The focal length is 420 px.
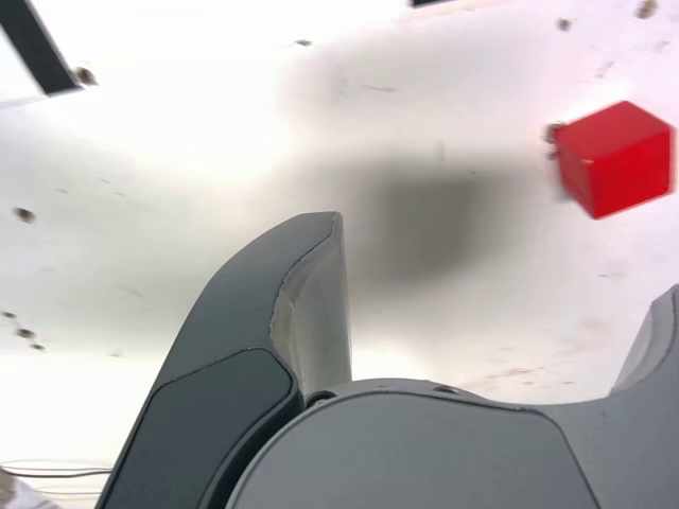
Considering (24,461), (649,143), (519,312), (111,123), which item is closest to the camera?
(649,143)

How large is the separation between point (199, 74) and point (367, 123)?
0.294 feet

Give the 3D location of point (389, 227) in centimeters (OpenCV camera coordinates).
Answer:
(3.5, -1.8, 26.8)

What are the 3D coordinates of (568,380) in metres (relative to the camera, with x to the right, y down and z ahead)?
(0.214, 0.115, 0.378)

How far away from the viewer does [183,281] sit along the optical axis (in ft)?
0.956

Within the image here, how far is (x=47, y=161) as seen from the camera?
0.233 metres

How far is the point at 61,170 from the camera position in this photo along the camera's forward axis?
0.775ft

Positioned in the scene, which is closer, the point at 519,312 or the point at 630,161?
the point at 630,161

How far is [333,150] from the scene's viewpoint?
23.4cm

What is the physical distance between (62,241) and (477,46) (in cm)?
27.3

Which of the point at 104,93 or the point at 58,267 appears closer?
the point at 104,93

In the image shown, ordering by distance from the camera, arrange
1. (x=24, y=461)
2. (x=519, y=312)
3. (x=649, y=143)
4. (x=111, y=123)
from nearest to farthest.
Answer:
(x=649, y=143) < (x=111, y=123) < (x=519, y=312) < (x=24, y=461)

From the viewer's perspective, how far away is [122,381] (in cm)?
36.0

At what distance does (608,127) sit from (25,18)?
0.288m

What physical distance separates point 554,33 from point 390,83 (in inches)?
3.23

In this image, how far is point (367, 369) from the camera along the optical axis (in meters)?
0.360

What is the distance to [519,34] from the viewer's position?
7.90 inches

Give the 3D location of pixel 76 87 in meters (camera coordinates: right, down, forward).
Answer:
(-0.132, -0.085, 0.209)

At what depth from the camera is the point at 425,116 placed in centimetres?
22.4

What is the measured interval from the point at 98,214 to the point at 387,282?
0.195 meters

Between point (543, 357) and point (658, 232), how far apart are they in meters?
0.136

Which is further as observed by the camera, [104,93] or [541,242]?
[541,242]

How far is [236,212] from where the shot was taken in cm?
25.8
